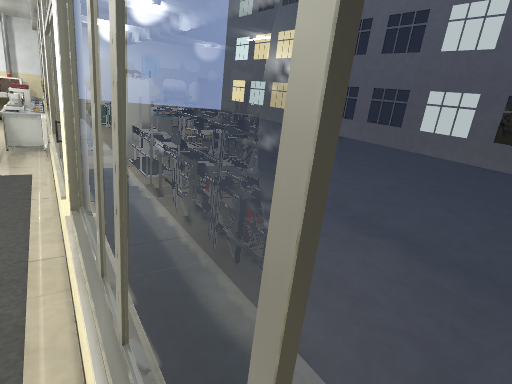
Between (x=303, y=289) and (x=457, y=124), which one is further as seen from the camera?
(x=457, y=124)

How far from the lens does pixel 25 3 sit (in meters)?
7.38

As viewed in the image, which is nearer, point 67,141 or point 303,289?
point 303,289

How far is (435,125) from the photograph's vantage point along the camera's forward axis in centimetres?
1345.8

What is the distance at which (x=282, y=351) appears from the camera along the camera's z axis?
24.0cm

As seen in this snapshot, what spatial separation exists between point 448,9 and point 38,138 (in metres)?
15.27

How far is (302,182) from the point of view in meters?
0.20

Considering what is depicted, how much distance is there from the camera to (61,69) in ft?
4.99

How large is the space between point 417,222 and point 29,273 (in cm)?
535.0

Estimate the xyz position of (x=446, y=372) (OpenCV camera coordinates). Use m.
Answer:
(1.371, 1.299, 2.241)

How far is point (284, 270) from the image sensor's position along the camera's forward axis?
0.22 m

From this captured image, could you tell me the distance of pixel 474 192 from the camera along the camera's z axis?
7.92 meters

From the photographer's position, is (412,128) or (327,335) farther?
(412,128)

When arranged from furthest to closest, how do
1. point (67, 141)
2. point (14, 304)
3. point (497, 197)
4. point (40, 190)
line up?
point (497, 197), point (40, 190), point (14, 304), point (67, 141)

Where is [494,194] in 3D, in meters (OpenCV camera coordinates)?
(6.090, 0.064, 7.954)

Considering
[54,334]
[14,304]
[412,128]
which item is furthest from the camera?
[412,128]

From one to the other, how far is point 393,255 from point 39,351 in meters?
3.70

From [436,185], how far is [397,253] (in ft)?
17.04

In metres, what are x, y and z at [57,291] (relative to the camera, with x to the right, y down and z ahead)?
(-1.638, 0.821, 2.570)

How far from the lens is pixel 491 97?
11714 millimetres

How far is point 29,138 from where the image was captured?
22.262 feet

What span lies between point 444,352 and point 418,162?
34.881 ft

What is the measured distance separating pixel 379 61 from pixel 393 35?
1.23 m
